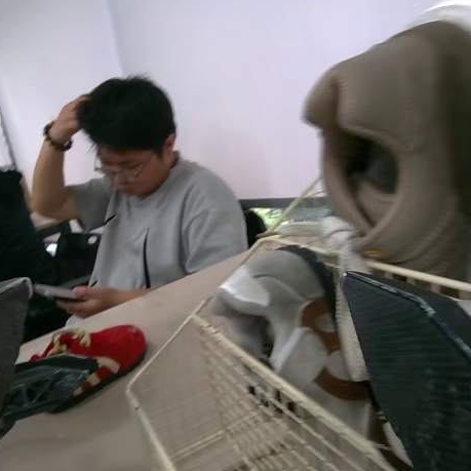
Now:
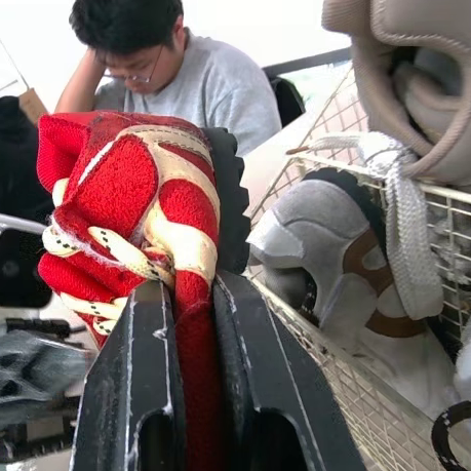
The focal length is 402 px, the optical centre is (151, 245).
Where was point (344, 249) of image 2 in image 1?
[302, 307]
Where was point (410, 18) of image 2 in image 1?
[365, 125]
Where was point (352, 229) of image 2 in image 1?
[310, 292]
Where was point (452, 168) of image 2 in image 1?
[391, 243]
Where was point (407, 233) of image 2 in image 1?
hidden
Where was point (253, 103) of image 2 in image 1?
[226, 223]
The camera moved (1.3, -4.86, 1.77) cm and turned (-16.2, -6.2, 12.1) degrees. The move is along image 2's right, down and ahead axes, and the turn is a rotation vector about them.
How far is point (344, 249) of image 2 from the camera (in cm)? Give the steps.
Match in image 1: (302, 307)
Lens distortion: small
With the camera's turn undone = (302, 307) rotated by (16.2, 6.2, -12.1) degrees = (353, 154)
Shift in y = 154 - 249 = -95 px
Pixels from centre = 154 - 245 = -91 px
Depth = (focal length * move down - pixels from centre * move ahead) / shift = (402 * (-4.86) - (-91) * 1.77) / (-95) = (-1953.72 - (-161.07)) / (-95) = -1792.65 / (-95) = 18.9 cm
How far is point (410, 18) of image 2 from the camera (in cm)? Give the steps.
Match in image 1: (365, 125)
Lens distortion: too large to triangulate
Depth ~ 12.3 cm
